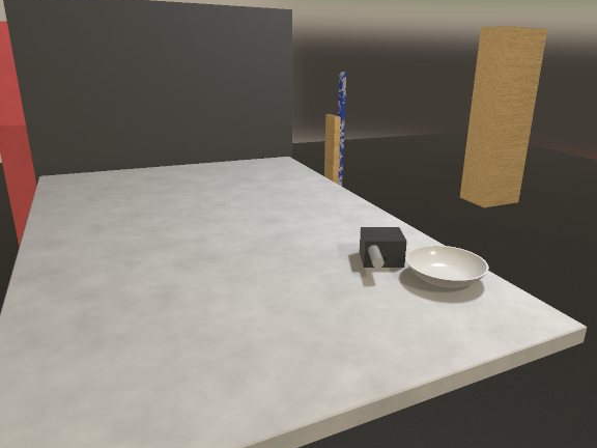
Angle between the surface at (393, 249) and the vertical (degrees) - 0°
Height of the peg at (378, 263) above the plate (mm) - 54 millimetres
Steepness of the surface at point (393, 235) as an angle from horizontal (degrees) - 1°
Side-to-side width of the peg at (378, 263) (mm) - 20 millimetres
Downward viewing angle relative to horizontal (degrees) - 21°
